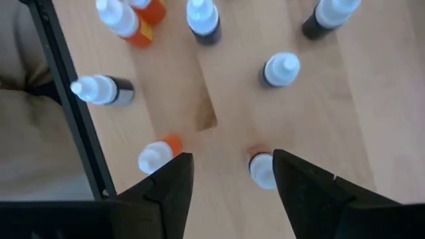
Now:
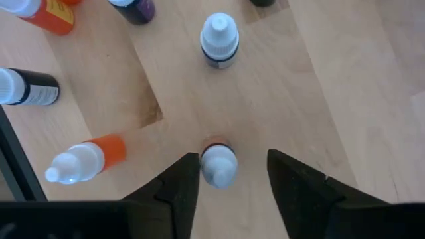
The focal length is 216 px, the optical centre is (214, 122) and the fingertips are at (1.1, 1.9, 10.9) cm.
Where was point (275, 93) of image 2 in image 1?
[315, 115]
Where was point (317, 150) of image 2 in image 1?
[346, 166]
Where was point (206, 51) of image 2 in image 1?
[267, 77]
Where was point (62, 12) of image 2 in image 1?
[148, 32]
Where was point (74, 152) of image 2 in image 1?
[154, 148]
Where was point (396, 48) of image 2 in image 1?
out of view
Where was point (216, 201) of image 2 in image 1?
[253, 200]
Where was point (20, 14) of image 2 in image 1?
[121, 35]
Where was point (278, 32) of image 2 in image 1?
[325, 63]
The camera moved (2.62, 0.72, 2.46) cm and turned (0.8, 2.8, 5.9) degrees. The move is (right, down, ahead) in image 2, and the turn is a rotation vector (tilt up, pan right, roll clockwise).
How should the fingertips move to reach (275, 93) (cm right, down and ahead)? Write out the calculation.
Match in image 1: (315, 115)
Lens distortion: small
With the camera's turn undone = (315, 115) rotated by (-0.8, -2.8, -5.9) degrees = (301, 109)
Parallax in x = 301 - 275 = 26 px
Pixels from centre = 301 - 214 = 87 px
Depth = (focal length * move right - pixels from centre * move ahead) / parallax = (216 * 2.62 - 87 * 2.46) / 26 = (565.92 - 214.02) / 26 = 351.9 / 26 = 13.5 cm
Right of the camera = (x - centre x) * depth / focal length = (275 - 214) * 13.5 / 216 = 3.8 cm
Down from the camera = (y - centre y) * depth / focal length = (93 - 122) * 13.5 / 216 = -1.8 cm
From the fingertips = (right, down, depth) - fingertips = (3.8, -1.8, 13.5) - (1.1, 1.9, 10.9) = (2.7, -3.7, 2.6) cm
Between the fingers? no
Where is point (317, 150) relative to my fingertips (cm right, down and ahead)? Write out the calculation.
Match in image 1: (346, 166)
Lens distortion: small
With the camera's turn undone = (346, 166) rotated by (-0.8, -2.8, -5.9) degrees = (336, 155)
Parallax in x = 336 - 317 = 19 px
Pixels from centre = 336 - 214 = 122 px
Depth = (focal length * move right - pixels from centre * move ahead) / parallax = (216 * 2.62 - 122 * 2.46) / 19 = (565.92 - 300.12) / 19 = 265.8 / 19 = 14.0 cm
Right of the camera = (x - centre x) * depth / focal length = (317 - 214) * 14.0 / 216 = 6.7 cm
Down from the camera = (y - centre y) * depth / focal length = (150 - 122) * 14.0 / 216 = 1.8 cm
From the fingertips = (right, down, depth) - fingertips = (6.7, 1.8, 14.0) - (1.1, 1.9, 10.9) = (5.6, -0.1, 3.1) cm
Between the fingers? no
